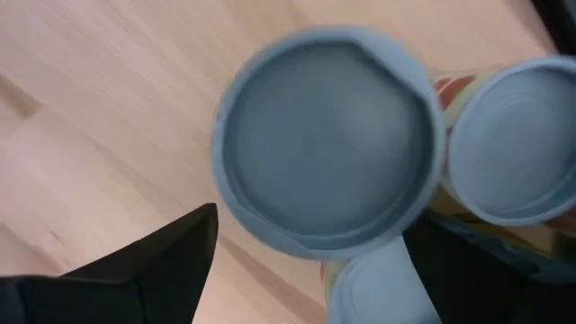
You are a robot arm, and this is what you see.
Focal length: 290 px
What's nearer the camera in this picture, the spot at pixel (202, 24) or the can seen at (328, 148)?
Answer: can seen at (328, 148)
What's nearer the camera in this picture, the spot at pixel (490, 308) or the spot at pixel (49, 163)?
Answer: spot at pixel (490, 308)
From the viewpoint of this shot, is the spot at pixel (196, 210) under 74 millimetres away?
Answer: no
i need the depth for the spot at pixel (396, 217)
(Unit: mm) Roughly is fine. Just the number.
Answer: 93
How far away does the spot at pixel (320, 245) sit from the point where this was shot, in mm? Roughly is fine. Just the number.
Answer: 94
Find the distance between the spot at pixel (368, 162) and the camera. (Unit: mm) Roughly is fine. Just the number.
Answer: 92
